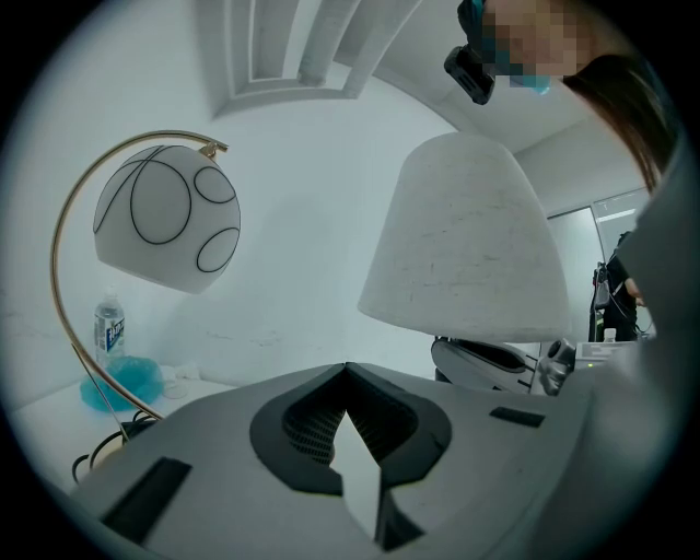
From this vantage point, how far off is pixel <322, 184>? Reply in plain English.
The image puts pixel <322, 184> at a depth of 0.451 meters.

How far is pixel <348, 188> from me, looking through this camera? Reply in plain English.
The depth of pixel <348, 188> is 0.481 meters.

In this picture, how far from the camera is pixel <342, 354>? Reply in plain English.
Pixel <342, 354> sits 0.435 meters from the camera.

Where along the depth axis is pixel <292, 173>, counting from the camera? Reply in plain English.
Pixel <292, 173> sits 0.421 meters from the camera.

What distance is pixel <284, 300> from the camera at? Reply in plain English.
In camera coordinates, pixel <284, 300> has a depth of 0.389 meters.

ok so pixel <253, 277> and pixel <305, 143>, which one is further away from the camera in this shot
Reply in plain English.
Of pixel <253, 277> and pixel <305, 143>, the one farther from the camera is pixel <305, 143>.

